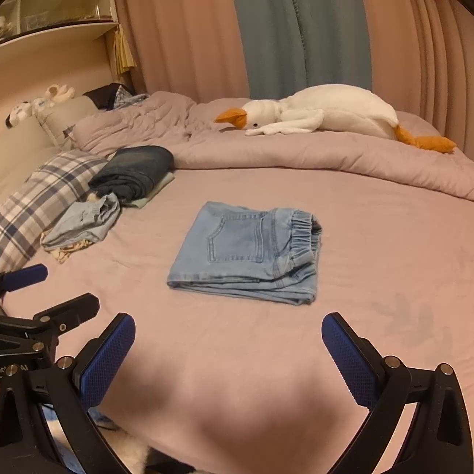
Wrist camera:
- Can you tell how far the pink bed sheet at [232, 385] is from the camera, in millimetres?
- It's about 215 mm away.
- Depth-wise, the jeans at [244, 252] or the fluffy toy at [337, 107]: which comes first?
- The jeans is the nearer one.
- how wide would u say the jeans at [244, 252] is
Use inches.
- My estimate is 8.7 in.
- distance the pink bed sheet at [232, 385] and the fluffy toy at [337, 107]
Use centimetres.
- Estimated: 80.4 cm.
